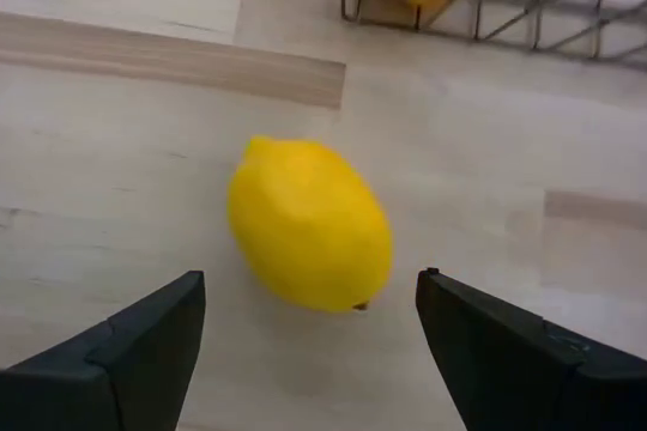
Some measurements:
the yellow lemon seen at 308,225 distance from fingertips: 20 mm
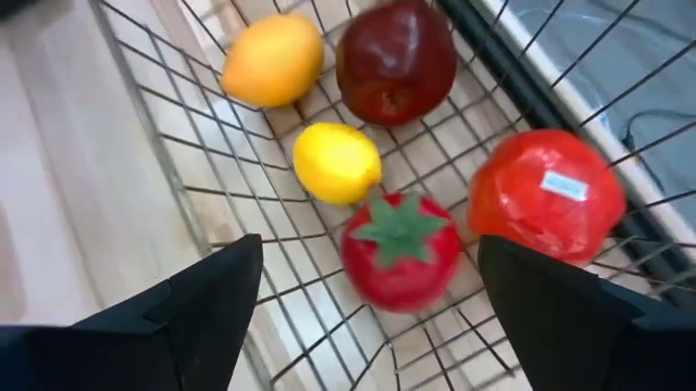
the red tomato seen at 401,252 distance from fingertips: 82 mm
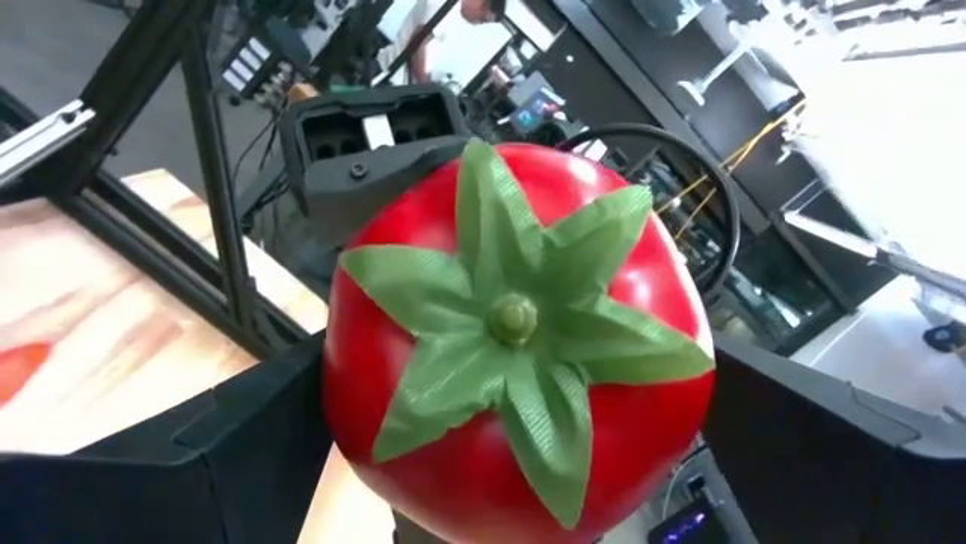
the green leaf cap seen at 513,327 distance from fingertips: 39 mm
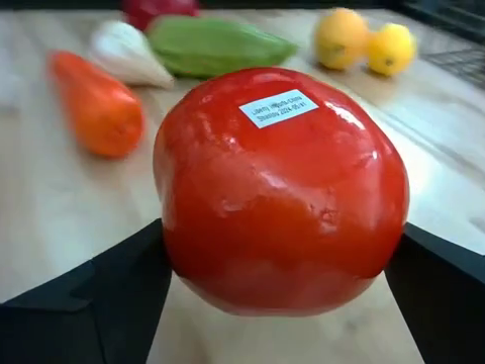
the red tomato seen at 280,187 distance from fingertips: 37 mm
